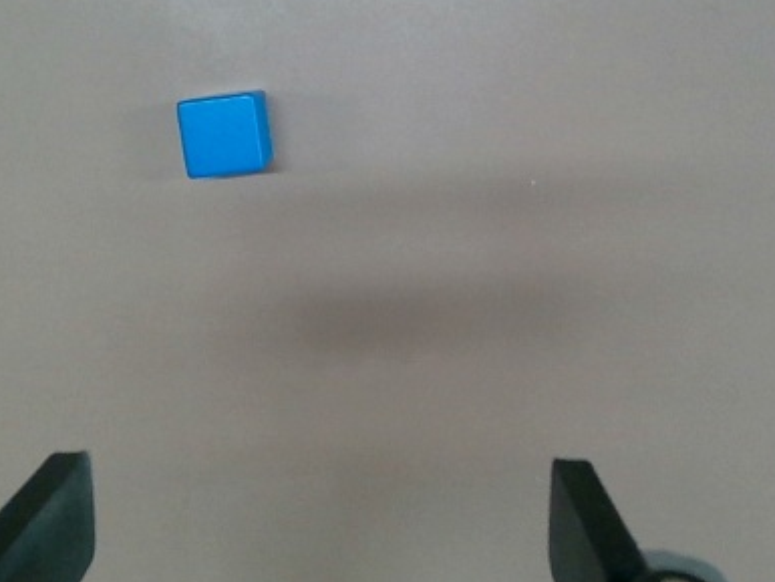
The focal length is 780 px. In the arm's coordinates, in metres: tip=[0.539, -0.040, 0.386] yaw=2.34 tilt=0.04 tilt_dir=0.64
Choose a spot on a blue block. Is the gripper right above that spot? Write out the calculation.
Blue block: pixel (224, 127)
Going straight down, the gripper lands at: (361, 191)
Gap right in the picture ≈ -0.086 m
Gap up in the picture ≈ 0.048 m
Picture right, in the arm's axes = (cos(yaw), sin(yaw)) = (cos(2.34), sin(2.34)) = (-0.696, 0.718)
Picture up, in the arm's axes = (-sin(yaw), cos(yaw)) = (-0.718, -0.696)
Move = gap right · picture right + gap up · picture up = -0.086 · (-0.696, 0.718) + 0.048 · (-0.718, -0.696) = (0.025, -0.095) m
Target = tip + move = (0.539, -0.040) + (0.025, -0.095) = (0.564, -0.135) m
Length of the move = √(0.025² + (-0.095)²) = 0.098 m
Lined up (within 0.02 m)? 0.098 ≥ 0.02, so no
